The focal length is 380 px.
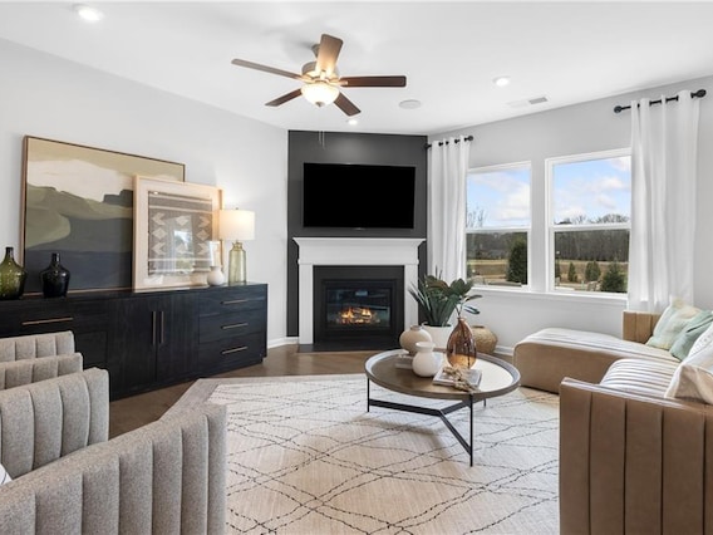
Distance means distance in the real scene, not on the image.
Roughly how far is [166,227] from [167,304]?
0.86m

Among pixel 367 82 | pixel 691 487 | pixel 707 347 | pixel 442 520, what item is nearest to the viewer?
pixel 691 487

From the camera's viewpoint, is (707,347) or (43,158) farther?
(43,158)

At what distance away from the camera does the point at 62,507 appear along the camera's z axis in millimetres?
867

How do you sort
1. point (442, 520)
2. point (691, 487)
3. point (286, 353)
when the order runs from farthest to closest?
point (286, 353) > point (442, 520) > point (691, 487)

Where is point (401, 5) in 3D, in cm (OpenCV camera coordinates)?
(29, -166, 243)

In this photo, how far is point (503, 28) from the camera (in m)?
2.63

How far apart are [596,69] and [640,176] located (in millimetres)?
1107

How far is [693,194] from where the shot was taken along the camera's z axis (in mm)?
3326

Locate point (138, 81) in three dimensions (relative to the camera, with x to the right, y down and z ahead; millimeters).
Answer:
(-2048, -1756, 3693)

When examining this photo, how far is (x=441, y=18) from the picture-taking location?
2552 millimetres

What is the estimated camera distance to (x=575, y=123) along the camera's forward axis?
4.04 meters

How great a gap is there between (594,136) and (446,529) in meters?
4.00

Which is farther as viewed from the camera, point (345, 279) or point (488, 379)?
point (345, 279)

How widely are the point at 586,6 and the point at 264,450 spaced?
3420mm

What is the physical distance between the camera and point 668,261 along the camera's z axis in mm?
3421

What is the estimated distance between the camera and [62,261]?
3.28 meters

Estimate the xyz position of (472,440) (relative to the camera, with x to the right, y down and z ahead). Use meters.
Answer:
(0.68, 1.01, 2.21)

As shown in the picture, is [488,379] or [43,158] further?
[43,158]

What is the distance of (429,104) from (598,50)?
1.60 metres

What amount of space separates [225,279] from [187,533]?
336 centimetres

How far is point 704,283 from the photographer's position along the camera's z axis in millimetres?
3341

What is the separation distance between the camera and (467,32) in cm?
270
